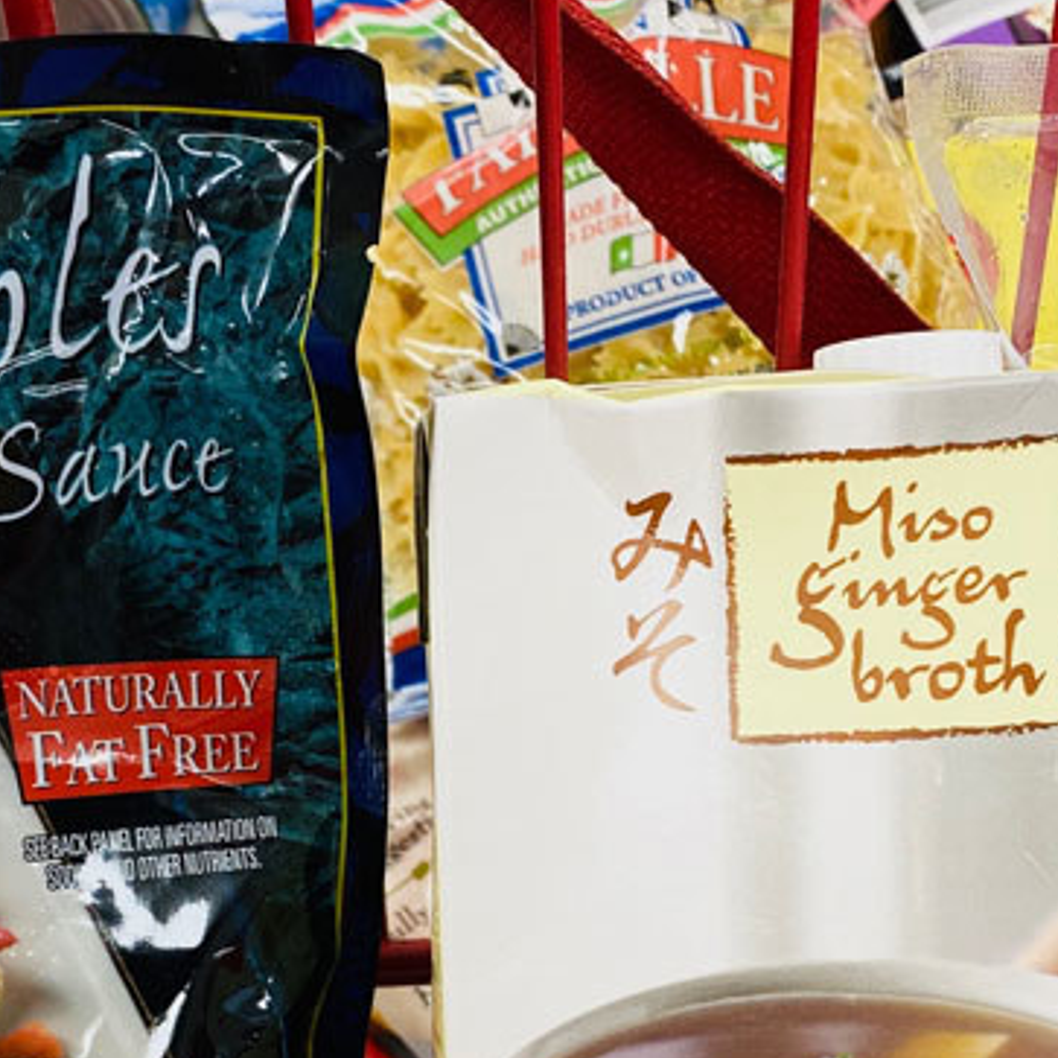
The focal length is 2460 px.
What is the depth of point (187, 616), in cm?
37.7
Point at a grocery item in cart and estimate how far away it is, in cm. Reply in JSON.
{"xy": [788, 998], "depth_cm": 33.5}
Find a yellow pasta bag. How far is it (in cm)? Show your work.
Position in the image: (607, 237)
Edges: (368, 307), (852, 27)
Span in the image = sqrt((852 - 368)**2 + (307 - 27)**2) = 559 px
Actual span ~ 11.6 cm
Distance from the camera = focal length * actual span / span in the image = 2460 * 11.6 / 559 = 51.0 cm
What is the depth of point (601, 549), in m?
0.332
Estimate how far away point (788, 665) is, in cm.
33.1
